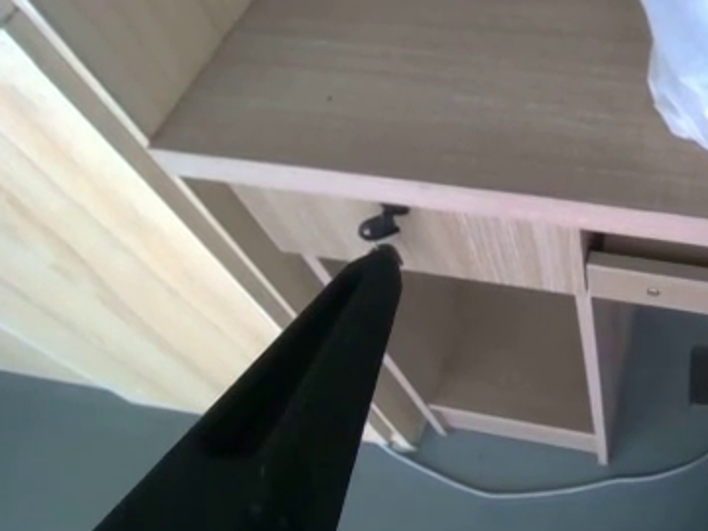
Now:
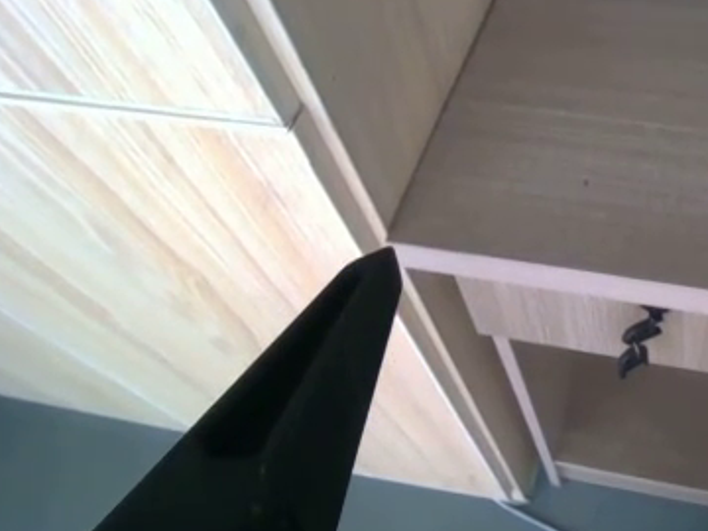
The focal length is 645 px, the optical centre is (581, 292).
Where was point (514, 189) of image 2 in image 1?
[266, 105]
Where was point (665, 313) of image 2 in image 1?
[407, 212]
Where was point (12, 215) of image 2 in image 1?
out of view
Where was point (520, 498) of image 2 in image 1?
[404, 444]
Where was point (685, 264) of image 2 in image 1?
[395, 160]
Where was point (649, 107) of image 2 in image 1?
[400, 36]
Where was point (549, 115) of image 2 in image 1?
[312, 45]
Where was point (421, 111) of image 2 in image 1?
[189, 39]
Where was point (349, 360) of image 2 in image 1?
on the gripper
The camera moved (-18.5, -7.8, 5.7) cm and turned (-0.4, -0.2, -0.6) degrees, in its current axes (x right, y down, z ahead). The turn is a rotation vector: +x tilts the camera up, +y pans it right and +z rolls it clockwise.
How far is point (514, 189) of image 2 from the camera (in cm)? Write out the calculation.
In image 1: (266, 105)
Lens distortion: small
Corrected for the turn = (266, 105) rotated by (0.4, 0.2, 0.6) degrees = (270, 97)
Parallax in x = 270 - 514 = -244 px
Pixels from centre = 270 - 581 = -311 px
Depth = (focal length * move right - pixels from centre * move ahead) / parallax = (645 * (-18.5) - (-311) * 5.7) / (-244) = (-11932.5 - (-1772.7)) / (-244) = -10159.8 / (-244) = 41.6 cm
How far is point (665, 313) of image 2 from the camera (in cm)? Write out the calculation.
In image 1: (407, 212)
Lens distortion: small
Corrected for the turn = (407, 212) rotated by (0.4, 0.2, 0.6) degrees = (410, 206)
Parallax in x = 410 - 665 = -255 px
Pixels from centre = 410 - 581 = -171 px
Depth = (focal length * move right - pixels from centre * move ahead) / parallax = (645 * (-18.5) - (-171) * 5.7) / (-255) = (-11932.5 - (-974.7)) / (-255) = -10957.8 / (-255) = 43.0 cm
